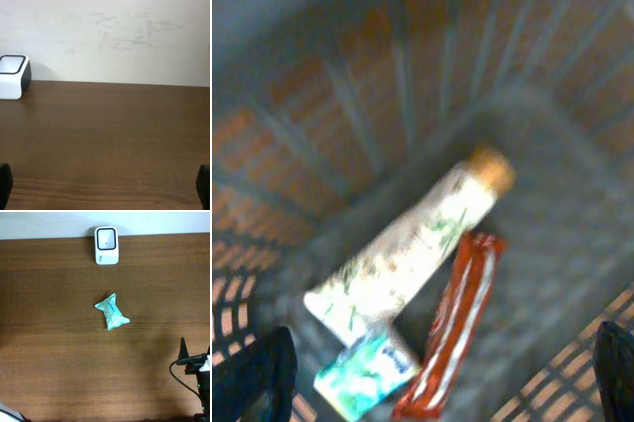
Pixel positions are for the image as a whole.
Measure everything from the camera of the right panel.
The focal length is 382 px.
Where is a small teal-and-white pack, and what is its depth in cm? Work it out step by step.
Location: (365, 369)
Edges: (346, 348), (385, 397)
Size in the image = √((385 − 346)² + (397 − 348)²) = 63 px
Actual size ≈ 5.3 cm
Distance = focal length × actual size / size in the image = 382 × 5.3 / 63 = 32.1 cm
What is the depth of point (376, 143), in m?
0.286
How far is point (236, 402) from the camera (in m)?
0.070
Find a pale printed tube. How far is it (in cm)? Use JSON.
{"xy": [406, 258], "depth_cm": 33.8}
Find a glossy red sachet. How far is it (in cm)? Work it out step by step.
Location: (456, 322)
Edges: (434, 322), (472, 338)
Size in the image = √((472 − 434)² + (338 − 322)²) = 41 px
Actual size ≈ 3.7 cm
Distance = focal length × actual size / size in the image = 382 × 3.7 / 41 = 34.5 cm
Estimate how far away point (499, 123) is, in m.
0.394
